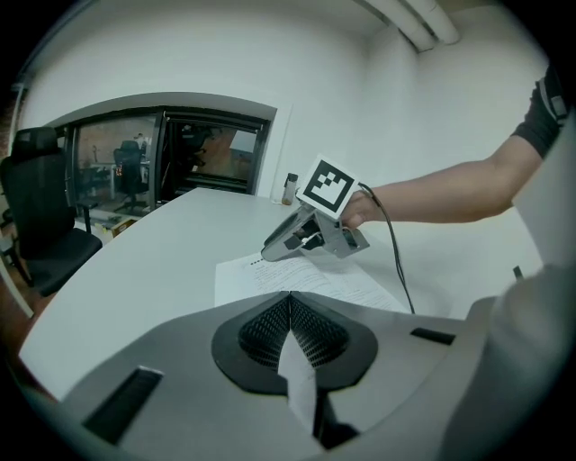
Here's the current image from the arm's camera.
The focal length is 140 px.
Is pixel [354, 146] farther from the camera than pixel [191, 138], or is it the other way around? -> Pixel [191, 138].
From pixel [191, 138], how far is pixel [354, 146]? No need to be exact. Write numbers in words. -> One hundred sixty-three centimetres.
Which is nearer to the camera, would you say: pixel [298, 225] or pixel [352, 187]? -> Pixel [352, 187].
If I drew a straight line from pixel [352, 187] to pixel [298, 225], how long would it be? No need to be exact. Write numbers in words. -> Nine centimetres.
